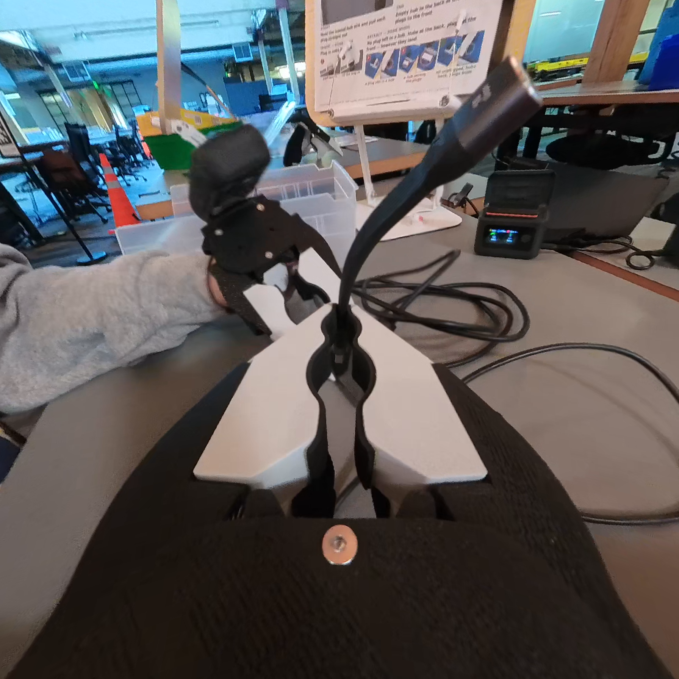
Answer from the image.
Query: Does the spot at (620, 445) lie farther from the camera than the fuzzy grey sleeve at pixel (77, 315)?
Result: No.
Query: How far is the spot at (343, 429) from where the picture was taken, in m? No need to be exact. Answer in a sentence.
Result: The distance from the camera to the spot at (343, 429) is 0.22 m.
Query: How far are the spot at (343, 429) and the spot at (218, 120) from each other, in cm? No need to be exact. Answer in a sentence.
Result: The distance from the spot at (343, 429) to the spot at (218, 120) is 118 cm.
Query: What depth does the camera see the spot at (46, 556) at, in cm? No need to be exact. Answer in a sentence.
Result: The spot at (46, 556) sits 18 cm from the camera.
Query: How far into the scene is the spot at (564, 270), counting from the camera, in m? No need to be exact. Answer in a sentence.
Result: Measured from the camera, the spot at (564, 270) is 0.35 m away.
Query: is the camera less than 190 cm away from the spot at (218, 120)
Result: Yes.
